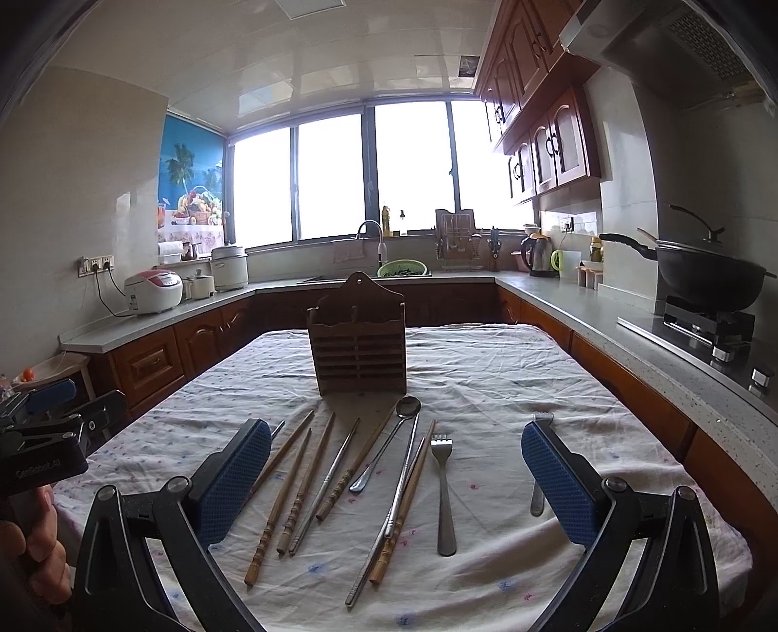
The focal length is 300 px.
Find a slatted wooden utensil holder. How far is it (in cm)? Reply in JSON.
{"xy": [358, 323], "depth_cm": 43.6}
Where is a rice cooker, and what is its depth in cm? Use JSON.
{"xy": [228, 259], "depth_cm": 171.2}
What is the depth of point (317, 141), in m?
2.118
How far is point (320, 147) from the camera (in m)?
2.133
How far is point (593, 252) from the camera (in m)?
1.209
